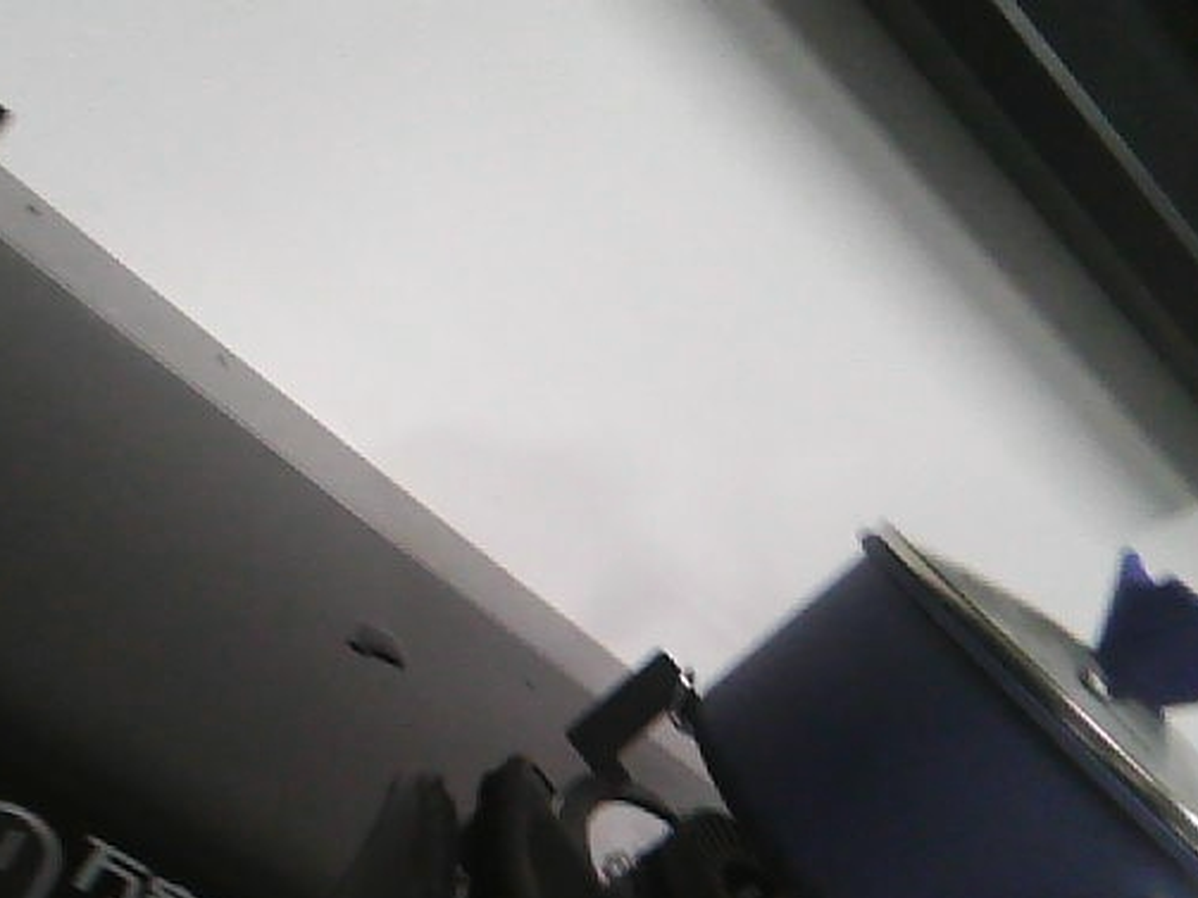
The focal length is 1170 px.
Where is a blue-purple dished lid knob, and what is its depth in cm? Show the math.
Pixel: (1165, 644)
Opposite edges: (1153, 708), (1187, 587)
Apparent span = sqrt((1187 - 1153)^2 + (708 - 587)^2) = 126 px
Actual span: about 3.9 cm
Distance = focal length * actual span / apparent span = 1170 * 3.9 / 126 = 36.2 cm
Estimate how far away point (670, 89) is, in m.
0.536
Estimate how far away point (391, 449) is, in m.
0.598
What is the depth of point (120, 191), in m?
0.536
